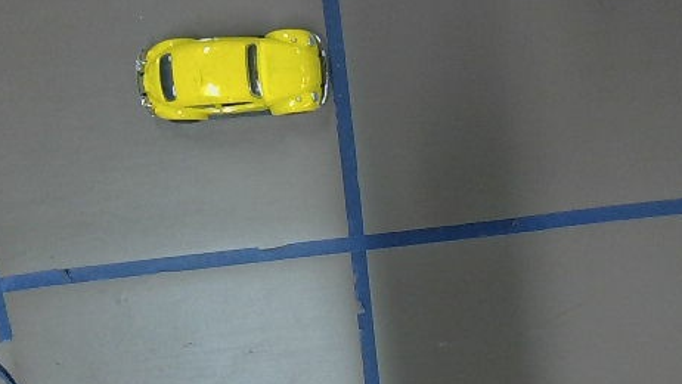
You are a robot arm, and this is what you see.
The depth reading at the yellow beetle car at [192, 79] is 0.397 m.
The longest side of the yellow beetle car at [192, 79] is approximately 0.114 m.
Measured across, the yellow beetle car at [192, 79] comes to 0.043 m.
